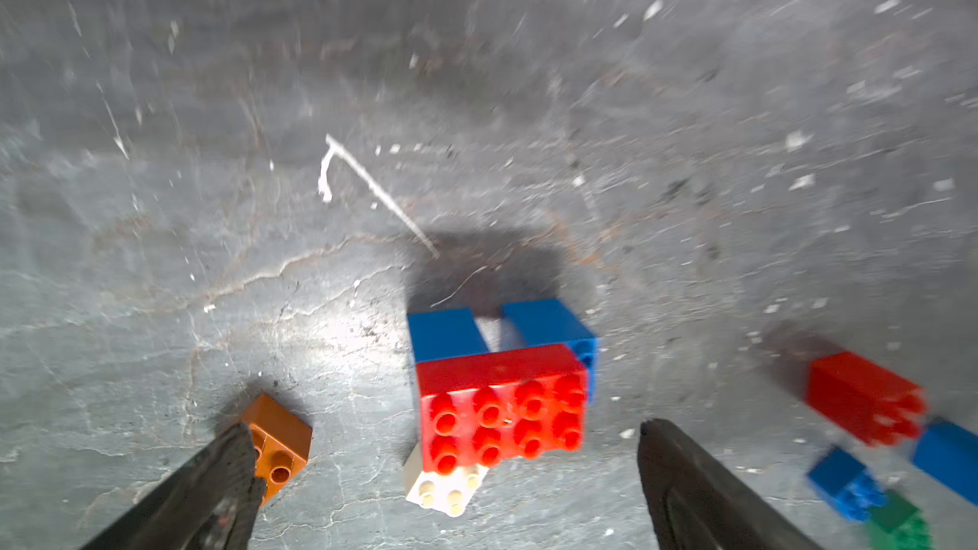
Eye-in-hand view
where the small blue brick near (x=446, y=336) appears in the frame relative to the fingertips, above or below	above
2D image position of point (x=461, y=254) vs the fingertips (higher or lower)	higher
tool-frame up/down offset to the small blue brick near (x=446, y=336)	3 cm down
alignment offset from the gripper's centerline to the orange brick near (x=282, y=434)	7 cm to the left and 7 cm down
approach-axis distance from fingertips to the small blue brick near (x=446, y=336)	7 cm
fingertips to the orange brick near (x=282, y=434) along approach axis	6 cm
